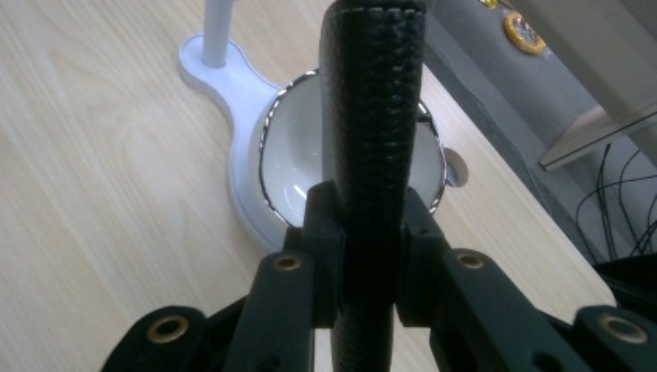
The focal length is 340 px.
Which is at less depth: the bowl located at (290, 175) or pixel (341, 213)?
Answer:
pixel (341, 213)
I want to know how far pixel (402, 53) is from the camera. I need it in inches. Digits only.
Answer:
2.7
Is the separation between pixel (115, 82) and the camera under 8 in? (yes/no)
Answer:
No
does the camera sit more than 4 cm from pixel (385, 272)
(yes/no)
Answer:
Yes
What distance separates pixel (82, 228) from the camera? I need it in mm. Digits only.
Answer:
223
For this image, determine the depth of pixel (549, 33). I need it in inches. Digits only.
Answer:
50.2
